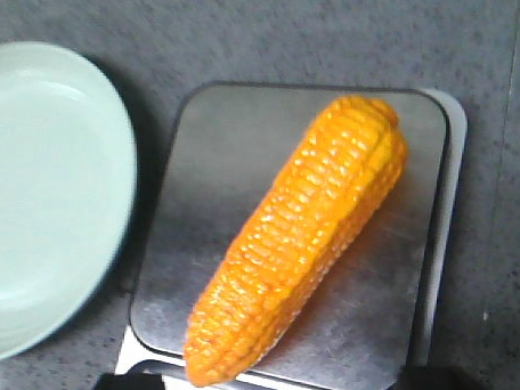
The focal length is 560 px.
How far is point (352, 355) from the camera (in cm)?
24.3
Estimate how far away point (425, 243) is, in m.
0.243
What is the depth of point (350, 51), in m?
0.312
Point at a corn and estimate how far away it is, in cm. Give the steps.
Position in the image: (347, 161)
Edges: (198, 385), (386, 103)
Size in the image = sqrt((386 - 198)^2 + (385 - 103)^2) = 339 px
True size ≈ 13.9 cm
Distance from the camera = focal length * true size / size in the image = 560 * 13.9 / 339 = 23.0 cm
